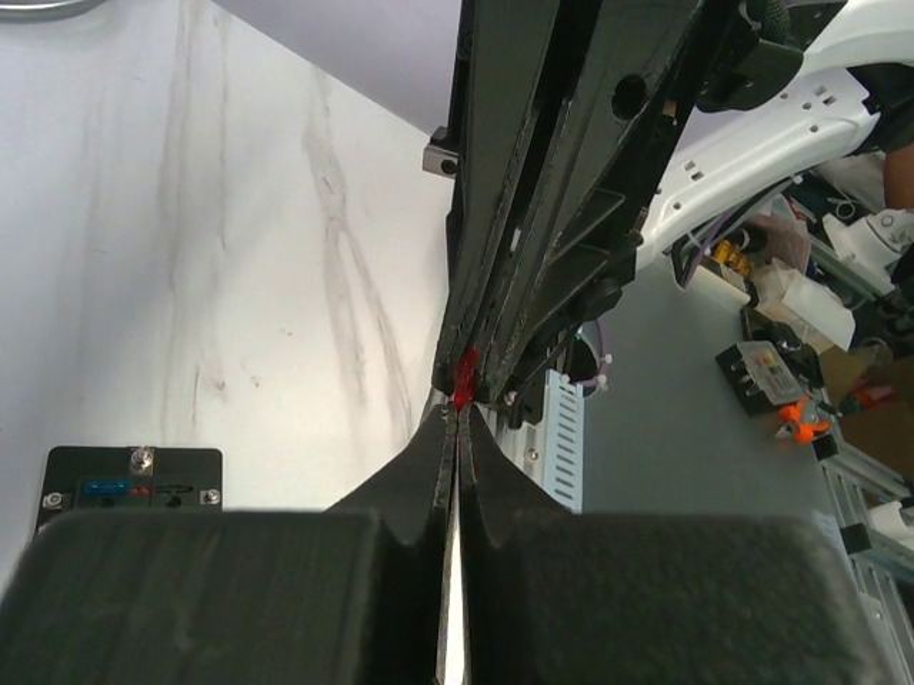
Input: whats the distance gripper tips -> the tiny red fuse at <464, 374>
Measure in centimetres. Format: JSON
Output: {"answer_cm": 1.6}
